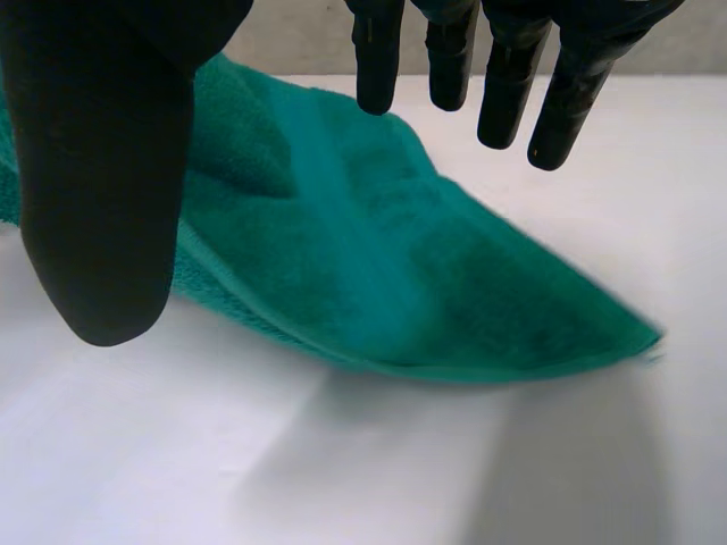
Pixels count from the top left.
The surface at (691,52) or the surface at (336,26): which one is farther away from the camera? the surface at (336,26)
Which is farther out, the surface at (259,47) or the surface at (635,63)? the surface at (259,47)
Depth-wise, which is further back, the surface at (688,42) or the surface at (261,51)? the surface at (261,51)
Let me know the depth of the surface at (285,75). about 801 mm
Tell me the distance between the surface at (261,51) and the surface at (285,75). about 64 mm
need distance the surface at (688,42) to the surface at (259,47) about 646 mm
